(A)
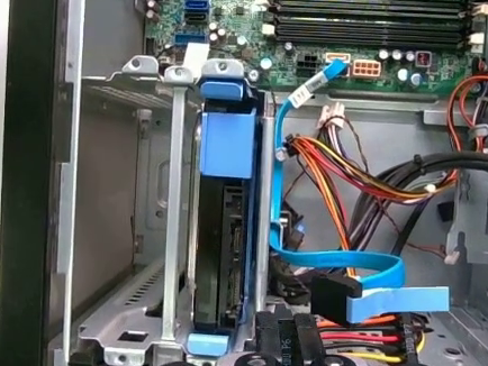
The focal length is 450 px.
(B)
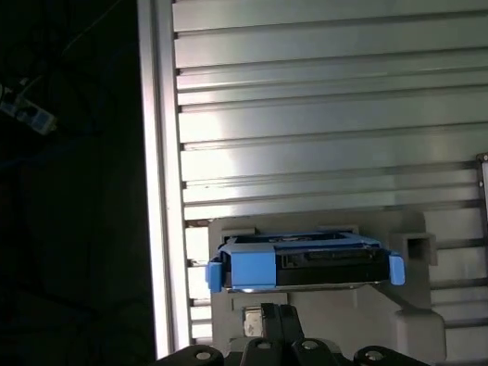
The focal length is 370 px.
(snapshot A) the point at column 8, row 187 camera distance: 175 mm
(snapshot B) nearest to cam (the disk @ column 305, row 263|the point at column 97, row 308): the disk @ column 305, row 263
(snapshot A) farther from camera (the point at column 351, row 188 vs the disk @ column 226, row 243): the point at column 351, row 188
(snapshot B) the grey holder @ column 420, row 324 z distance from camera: 221 mm
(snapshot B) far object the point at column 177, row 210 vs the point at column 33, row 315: the point at column 33, row 315
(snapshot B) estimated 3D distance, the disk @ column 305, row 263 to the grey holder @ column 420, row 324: 82 mm
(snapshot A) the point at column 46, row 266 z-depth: 179 mm
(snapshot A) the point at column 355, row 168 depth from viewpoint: 266 mm
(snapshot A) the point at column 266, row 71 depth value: 317 mm
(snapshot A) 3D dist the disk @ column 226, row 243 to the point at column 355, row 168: 110 mm
